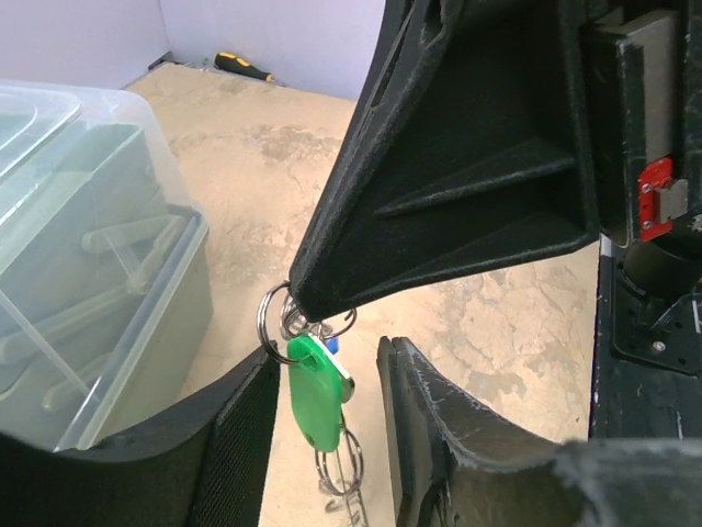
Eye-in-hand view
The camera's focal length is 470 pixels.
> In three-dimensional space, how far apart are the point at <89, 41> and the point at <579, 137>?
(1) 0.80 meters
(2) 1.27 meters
1
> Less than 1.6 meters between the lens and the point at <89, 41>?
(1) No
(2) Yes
2
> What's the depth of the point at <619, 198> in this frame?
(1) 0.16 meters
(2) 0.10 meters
2
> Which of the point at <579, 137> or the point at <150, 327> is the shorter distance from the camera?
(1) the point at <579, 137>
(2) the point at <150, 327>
1
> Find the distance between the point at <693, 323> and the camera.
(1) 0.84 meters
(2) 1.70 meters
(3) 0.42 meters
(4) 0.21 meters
3
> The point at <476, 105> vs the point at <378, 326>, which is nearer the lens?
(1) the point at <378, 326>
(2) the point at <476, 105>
2
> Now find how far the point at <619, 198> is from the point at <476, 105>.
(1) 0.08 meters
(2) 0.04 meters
2
